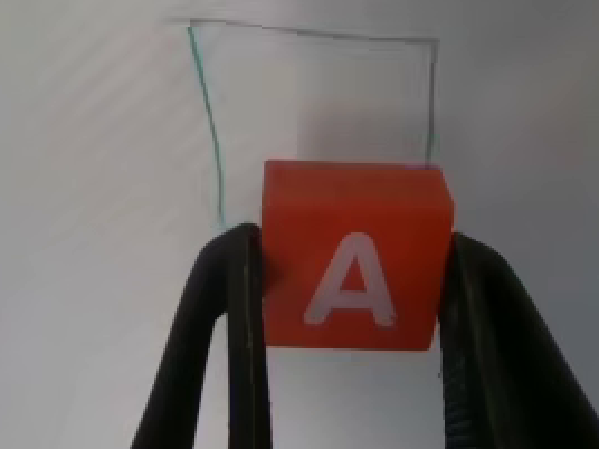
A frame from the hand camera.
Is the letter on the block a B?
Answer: No, the letter on the block is an A.
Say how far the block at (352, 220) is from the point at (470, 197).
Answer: 2.0 in.
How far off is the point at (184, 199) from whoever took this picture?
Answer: 6.4 in.
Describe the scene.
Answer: Two dark gripper fingers hold an orange-red block marked with a white letter A. Beneath it is a pale surface with thin dark and green lines forming part of a box-like outline.
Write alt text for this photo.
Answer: A gripper holds a lettered block above a pale surface with a partly hidden outline drawn on it.
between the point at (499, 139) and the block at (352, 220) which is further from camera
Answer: The point at (499, 139).
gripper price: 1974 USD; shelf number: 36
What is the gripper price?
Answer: The gripper price is 1974 USD.
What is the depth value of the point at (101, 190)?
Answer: 6.3 in.
